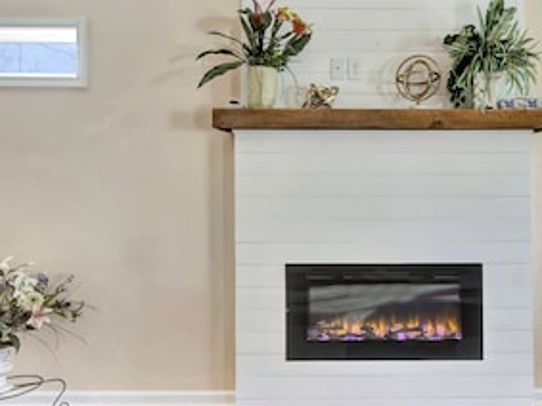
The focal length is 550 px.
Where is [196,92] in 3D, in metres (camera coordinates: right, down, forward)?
(-0.41, -0.67, 3.44)

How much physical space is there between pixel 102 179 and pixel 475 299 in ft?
7.57

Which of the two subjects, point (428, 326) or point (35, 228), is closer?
point (428, 326)

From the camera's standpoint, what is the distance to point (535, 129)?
286 cm

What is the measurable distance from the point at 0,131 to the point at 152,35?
105 centimetres

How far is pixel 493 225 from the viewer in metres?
2.99

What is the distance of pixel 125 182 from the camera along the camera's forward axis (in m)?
3.54

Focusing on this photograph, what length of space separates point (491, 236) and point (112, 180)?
7.41 feet

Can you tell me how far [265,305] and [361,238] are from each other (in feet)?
2.17

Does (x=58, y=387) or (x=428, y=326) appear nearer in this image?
(x=428, y=326)

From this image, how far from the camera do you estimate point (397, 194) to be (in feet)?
10.1

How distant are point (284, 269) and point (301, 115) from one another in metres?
0.88

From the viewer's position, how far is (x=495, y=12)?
9.52ft

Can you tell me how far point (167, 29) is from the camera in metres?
3.46

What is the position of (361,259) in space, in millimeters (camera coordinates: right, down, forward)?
(529, 320, 3142)

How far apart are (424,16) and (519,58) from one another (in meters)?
0.63

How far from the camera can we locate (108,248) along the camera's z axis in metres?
3.58

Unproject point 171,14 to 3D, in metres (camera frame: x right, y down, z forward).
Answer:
(-0.56, -1.13, 3.45)

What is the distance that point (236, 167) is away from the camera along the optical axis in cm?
326

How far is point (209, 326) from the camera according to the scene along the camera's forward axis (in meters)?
3.48
